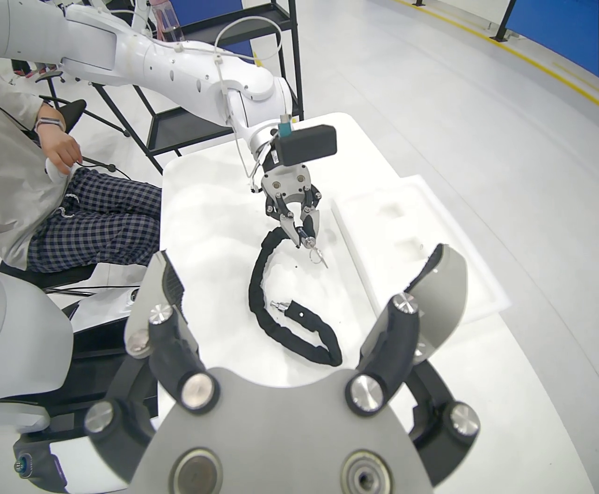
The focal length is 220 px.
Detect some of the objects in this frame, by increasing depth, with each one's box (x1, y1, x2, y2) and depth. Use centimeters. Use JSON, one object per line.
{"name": "black chain bike lock", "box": [248, 227, 343, 367], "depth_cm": 35.1}
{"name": "white plastic tray", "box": [332, 175, 510, 324], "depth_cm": 43.6}
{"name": "clear plastic bottle", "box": [149, 0, 184, 42], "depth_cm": 76.8}
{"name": "black metal shelf cart", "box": [93, 0, 304, 174], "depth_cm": 112.9}

